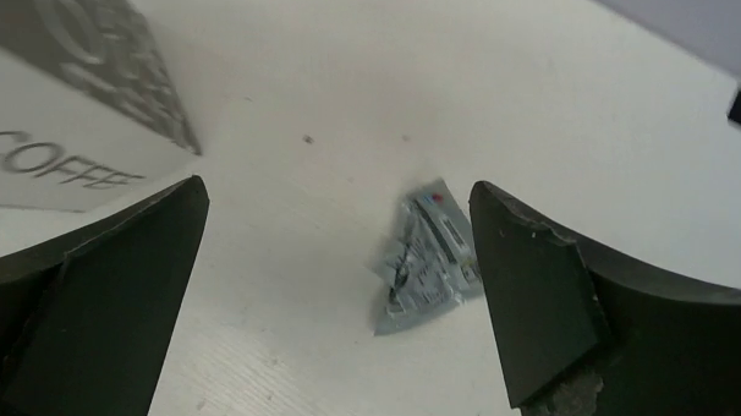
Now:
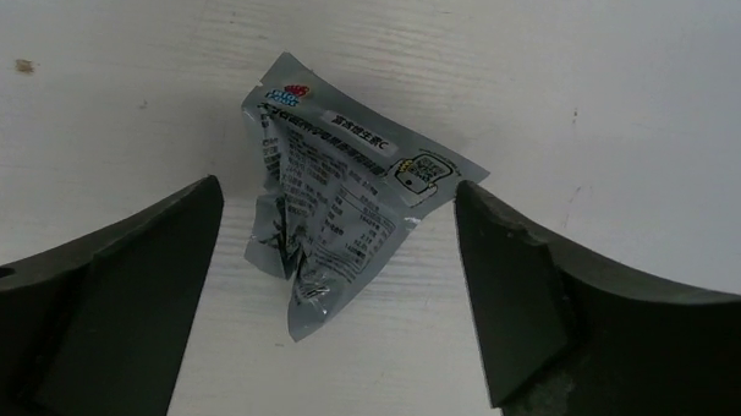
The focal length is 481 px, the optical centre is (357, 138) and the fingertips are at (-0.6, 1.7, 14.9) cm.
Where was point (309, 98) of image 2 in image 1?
[440, 204]
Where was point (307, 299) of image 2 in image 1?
[391, 314]
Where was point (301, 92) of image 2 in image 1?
[438, 199]
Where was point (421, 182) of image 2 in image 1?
[472, 275]
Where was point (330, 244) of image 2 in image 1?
[416, 287]
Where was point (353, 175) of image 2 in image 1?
[438, 258]
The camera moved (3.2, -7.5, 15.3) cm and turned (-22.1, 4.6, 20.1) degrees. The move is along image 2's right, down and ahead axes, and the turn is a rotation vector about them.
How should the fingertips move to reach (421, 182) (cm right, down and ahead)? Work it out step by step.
Same point in image 1: (472, 275)
Lens distortion: small
With the camera's turn undone = (472, 275) rotated by (22.1, -4.6, -20.1) degrees = (437, 49)
Parallax in y = 49 - 182 = -133 px
Pixels from centre = 49 - 138 = -89 px
Depth = (focal length × move down - pixels from centre × move ahead) / parallax = (481 × (-7.5) - (-89) × 15.3) / (-133) = (-3607.5 - (-1361.7)) / (-133) = -2245.8 / (-133) = 16.9 cm
Right of the camera = (x - centre x) × depth / focal length = (421 - 357) × 16.9 / 481 = 2.2 cm
Down from the camera = (y - centre y) × depth / focal length = (182 - 138) × 16.9 / 481 = 1.5 cm
From the fingertips = (right, down, depth) - fingertips = (2.2, 1.5, 16.9) - (-0.6, 1.7, 14.9) = (2.8, -0.2, 2.0) cm
Is that point where the fingertips would close? maybe
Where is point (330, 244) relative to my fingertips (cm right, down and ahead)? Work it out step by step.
Same point in image 1: (416, 287)
Lens distortion: small
With the camera's turn undone = (416, 287) rotated by (22.1, -4.6, -20.1) degrees = (390, 79)
Parallax in y = 79 - 244 = -165 px
Pixels from centre = 79 - 138 = -59 px
Depth = (focal length × move down - pixels from centre × move ahead) / parallax = (481 × (-7.5) - (-59) × 15.3) / (-165) = (-3607.5 - (-902.7)) / (-165) = -2704.8 / (-165) = 16.4 cm
Right of the camera = (x - centre x) × depth / focal length = (330 - 357) × 16.4 / 481 = -0.9 cm
Down from the camera = (y - centre y) × depth / focal length = (244 - 138) × 16.4 / 481 = 3.6 cm
From the fingertips = (right, down, depth) - fingertips = (-0.9, 3.6, 16.4) - (-0.6, 1.7, 14.9) = (-0.3, 1.9, 1.5) cm
Is that point where the fingertips would close? no
